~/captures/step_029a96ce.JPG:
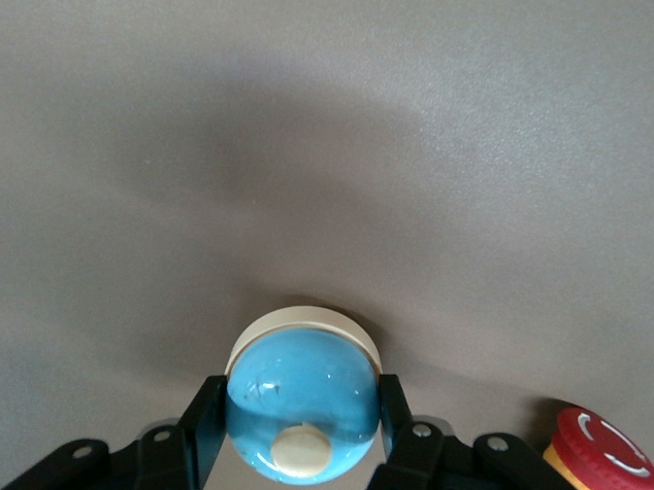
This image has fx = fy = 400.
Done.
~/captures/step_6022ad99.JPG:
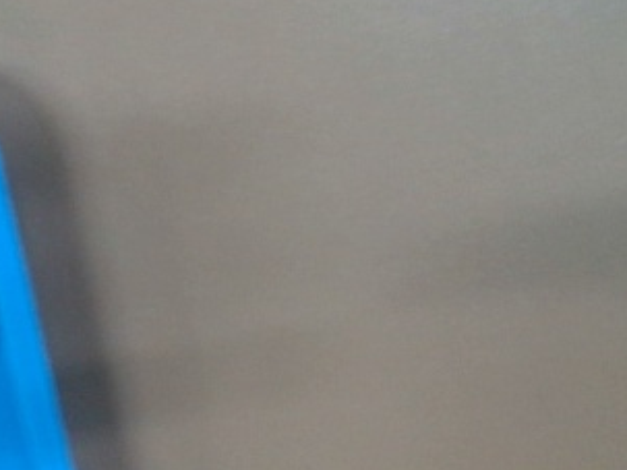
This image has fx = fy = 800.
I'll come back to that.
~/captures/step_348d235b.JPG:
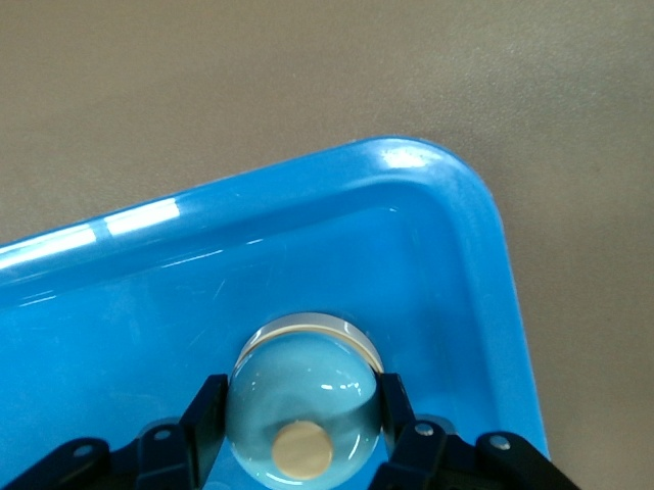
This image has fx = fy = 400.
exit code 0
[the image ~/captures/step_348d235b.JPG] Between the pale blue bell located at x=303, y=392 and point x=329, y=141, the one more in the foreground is the pale blue bell located at x=303, y=392.
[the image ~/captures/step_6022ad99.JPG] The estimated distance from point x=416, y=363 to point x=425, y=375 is 0.007 m.
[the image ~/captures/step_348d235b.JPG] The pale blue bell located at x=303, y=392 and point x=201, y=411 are 0.034 m apart.
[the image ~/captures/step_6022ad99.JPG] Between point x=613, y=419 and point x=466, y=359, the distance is 0.071 m.
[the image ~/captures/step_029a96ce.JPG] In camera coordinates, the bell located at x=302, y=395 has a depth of 0.127 m.
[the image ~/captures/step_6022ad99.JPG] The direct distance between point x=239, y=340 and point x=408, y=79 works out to 0.127 m.
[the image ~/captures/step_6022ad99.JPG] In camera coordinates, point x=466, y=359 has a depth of 0.349 m.
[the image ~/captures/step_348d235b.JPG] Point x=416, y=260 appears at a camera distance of 0.155 m.
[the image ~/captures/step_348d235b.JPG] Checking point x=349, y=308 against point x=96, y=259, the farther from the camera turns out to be point x=349, y=308.
